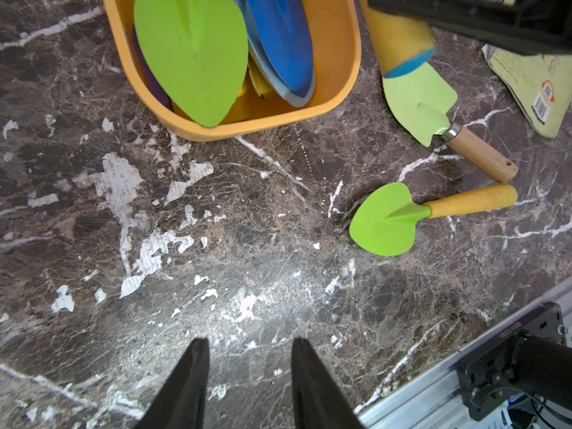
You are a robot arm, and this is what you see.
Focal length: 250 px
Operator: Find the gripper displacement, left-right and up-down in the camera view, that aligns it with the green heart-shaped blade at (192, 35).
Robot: 3.9 cm to the left and 10.8 cm up in the gripper's frame.
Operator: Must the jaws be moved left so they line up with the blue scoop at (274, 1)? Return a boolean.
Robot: false
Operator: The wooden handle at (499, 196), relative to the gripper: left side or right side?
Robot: Hmm, right.
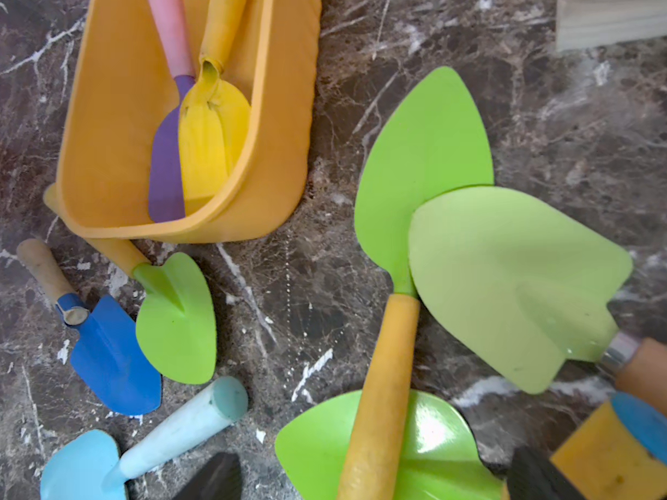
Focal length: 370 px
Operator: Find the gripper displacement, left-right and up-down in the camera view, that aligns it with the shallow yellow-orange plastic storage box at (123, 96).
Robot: 18.2 cm to the left and 7.1 cm up in the gripper's frame.
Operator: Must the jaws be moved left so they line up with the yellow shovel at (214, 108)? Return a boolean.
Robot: true
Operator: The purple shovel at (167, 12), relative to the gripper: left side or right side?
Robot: Hmm, left.
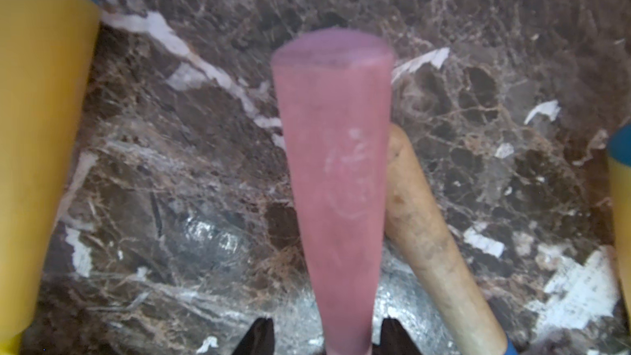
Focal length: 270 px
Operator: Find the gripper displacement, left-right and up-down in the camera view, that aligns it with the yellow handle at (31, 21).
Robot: 7.6 cm to the left and 9.0 cm up in the gripper's frame.
